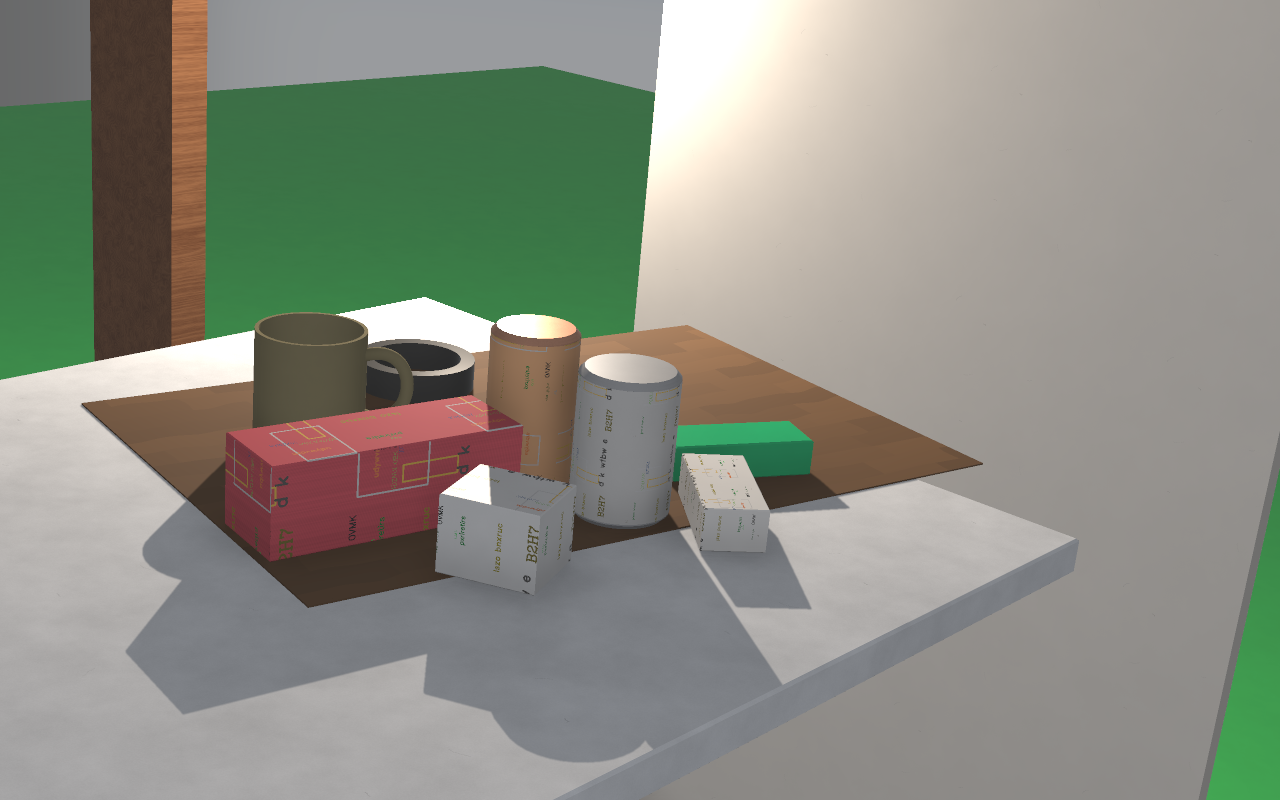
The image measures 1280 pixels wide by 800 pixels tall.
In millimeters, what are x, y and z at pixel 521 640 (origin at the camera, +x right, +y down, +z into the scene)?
(-73, 148, 1093)

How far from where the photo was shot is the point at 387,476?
1.20 meters

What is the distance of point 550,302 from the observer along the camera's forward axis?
4228 mm

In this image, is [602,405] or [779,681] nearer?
[779,681]

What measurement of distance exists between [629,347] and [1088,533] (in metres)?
0.47

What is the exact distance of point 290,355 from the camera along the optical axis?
51.75 inches

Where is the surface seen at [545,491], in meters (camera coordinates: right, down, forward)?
(-0.062, 0.060, 1.171)

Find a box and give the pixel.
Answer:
(723, 503)

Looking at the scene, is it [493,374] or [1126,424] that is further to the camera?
[1126,424]

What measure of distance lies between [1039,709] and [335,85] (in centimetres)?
539.0

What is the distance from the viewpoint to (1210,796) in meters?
2.33

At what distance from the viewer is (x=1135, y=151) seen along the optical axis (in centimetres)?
159.9

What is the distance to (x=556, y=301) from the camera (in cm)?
424.0

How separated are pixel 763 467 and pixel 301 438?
37.5cm

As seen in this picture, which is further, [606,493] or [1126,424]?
[1126,424]

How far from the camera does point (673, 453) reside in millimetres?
1270

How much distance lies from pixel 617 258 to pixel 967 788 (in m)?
2.94

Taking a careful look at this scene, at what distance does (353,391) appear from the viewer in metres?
1.34
